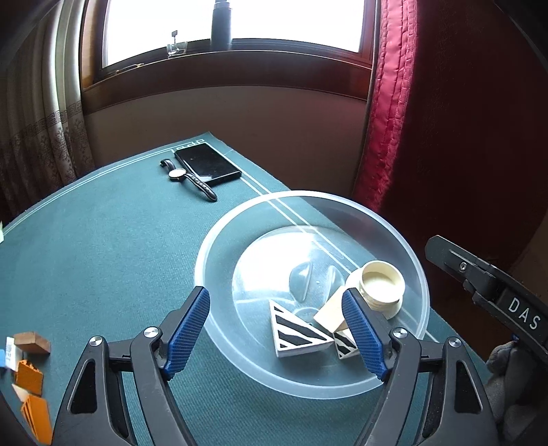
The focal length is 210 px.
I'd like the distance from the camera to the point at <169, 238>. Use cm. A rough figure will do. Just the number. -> 23
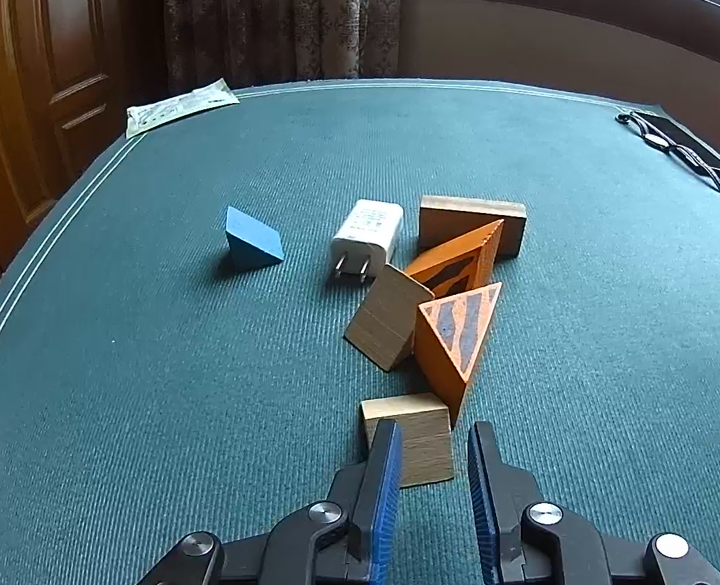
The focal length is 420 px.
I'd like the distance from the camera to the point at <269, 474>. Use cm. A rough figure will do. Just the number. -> 14
